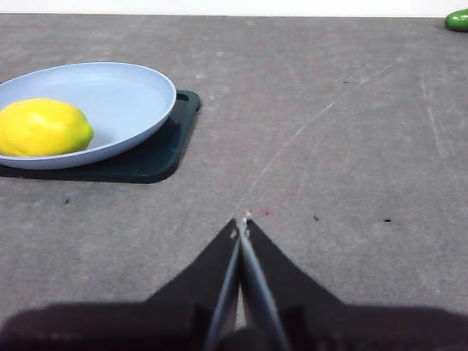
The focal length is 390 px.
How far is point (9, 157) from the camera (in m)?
0.301
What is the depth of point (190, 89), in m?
0.477
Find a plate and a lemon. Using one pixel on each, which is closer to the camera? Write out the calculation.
Plate: at (126, 100), depth ≈ 42.5 cm
Lemon: at (33, 126), depth ≈ 30.1 cm
Compare the depths: 30.1 < 42.5
Closer to the camera: lemon
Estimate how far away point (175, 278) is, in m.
0.090
